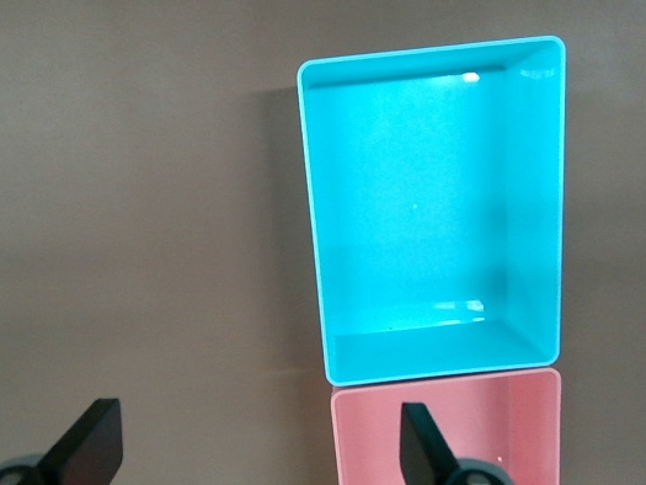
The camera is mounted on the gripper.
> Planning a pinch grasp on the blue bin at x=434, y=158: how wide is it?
Edge to edge, the blue bin at x=434, y=158 spans 25.6 centimetres.
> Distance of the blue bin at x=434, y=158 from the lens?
Looking through the camera, the blue bin at x=434, y=158 is about 53.7 centimetres away.
